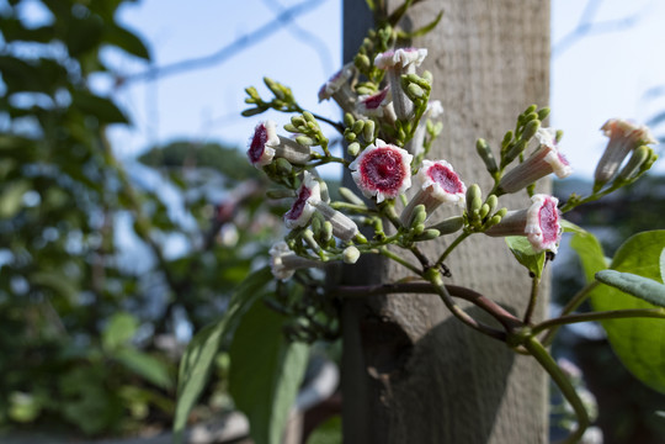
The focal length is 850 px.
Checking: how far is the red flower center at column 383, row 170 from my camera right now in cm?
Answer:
approximately 12.2 cm
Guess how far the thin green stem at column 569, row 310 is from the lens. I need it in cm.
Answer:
approximately 14.6 cm
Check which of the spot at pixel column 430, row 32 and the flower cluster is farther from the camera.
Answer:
the spot at pixel column 430, row 32
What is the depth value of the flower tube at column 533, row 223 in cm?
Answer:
approximately 12.0 cm
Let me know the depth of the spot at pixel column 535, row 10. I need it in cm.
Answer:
approximately 16.4 cm
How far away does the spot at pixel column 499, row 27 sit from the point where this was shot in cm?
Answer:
approximately 16.2 cm
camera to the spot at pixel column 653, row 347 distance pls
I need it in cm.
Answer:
approximately 14.7 cm
